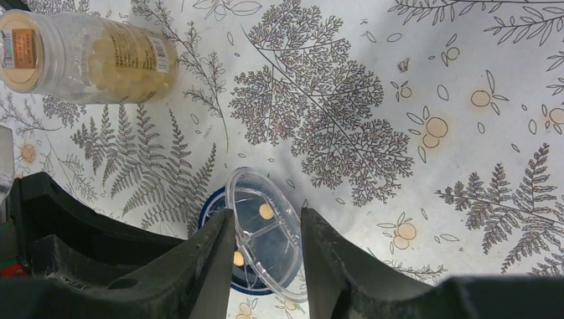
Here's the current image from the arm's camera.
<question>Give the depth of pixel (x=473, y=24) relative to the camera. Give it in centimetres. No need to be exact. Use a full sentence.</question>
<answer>Pixel (x=473, y=24) lies at roughly 18 centimeters from the camera.</answer>
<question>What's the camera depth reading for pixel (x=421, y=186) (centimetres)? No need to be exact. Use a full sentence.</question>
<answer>Measured from the camera, pixel (x=421, y=186) is 20 centimeters away.</answer>
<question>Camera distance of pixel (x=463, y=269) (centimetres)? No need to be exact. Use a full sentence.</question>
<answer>Pixel (x=463, y=269) sits 20 centimeters from the camera.</answer>
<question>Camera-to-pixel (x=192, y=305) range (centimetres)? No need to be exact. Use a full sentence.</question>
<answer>The range from the camera to pixel (x=192, y=305) is 7 centimeters.</answer>
